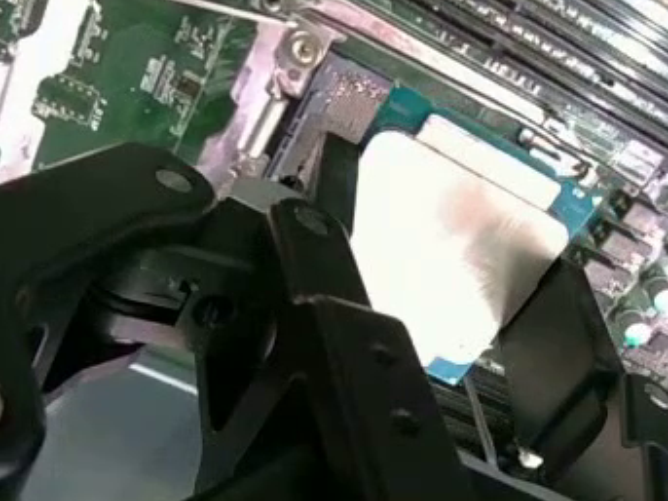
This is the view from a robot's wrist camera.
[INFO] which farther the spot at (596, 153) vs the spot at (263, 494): The spot at (596, 153).
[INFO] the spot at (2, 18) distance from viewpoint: 203 millimeters.
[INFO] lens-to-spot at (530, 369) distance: 140 millimeters.
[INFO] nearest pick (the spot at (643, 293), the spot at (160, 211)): The spot at (160, 211).
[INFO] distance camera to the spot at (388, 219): 145 millimeters.
